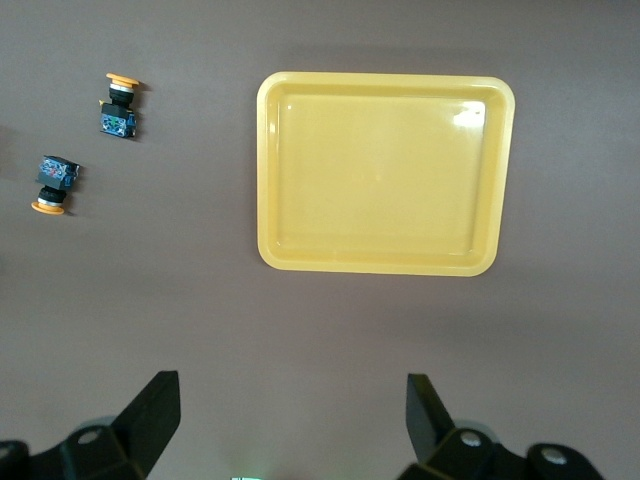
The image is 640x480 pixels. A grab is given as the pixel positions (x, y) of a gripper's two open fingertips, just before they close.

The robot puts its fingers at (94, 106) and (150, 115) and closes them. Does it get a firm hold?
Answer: Yes

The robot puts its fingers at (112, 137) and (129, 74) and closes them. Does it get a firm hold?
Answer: Yes

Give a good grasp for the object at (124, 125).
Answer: [[97, 105], [147, 116]]

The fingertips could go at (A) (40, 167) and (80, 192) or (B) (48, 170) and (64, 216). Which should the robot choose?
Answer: A

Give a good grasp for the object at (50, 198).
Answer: [[35, 186], [78, 207]]

